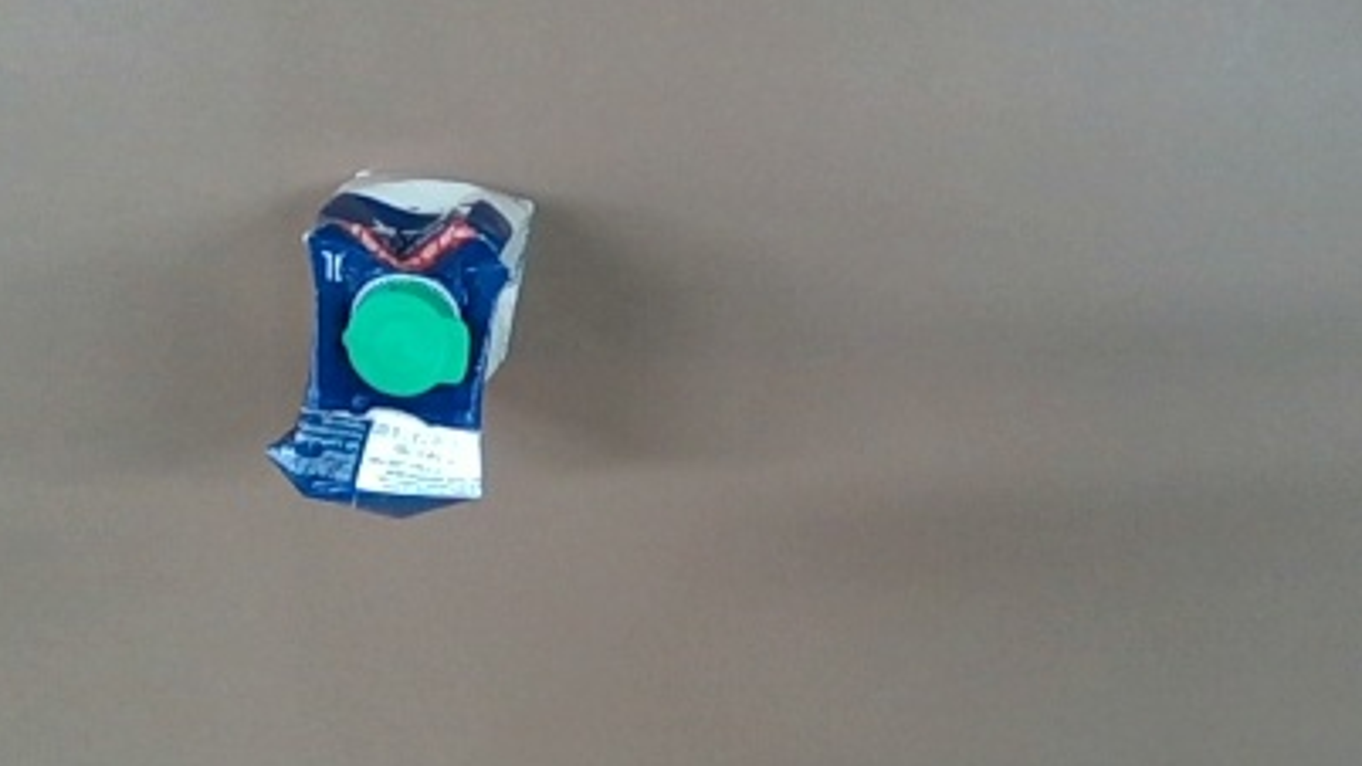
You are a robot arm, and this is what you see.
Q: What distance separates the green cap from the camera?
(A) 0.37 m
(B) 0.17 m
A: (A)
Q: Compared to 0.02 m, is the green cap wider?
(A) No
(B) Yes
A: (B)
